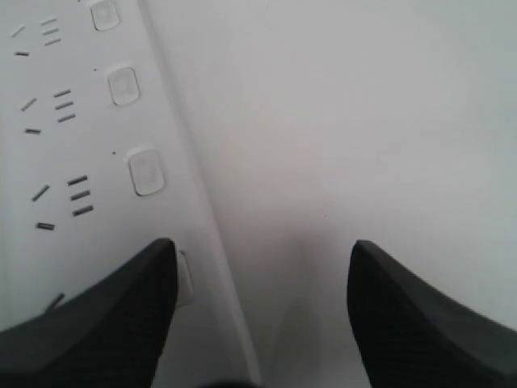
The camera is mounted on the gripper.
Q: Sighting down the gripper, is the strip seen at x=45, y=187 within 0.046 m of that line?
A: no
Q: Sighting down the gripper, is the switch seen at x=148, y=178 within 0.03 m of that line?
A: no
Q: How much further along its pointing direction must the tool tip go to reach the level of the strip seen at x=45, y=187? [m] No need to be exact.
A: 0.04 m
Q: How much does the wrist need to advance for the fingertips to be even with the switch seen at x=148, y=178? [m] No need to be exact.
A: 0.04 m
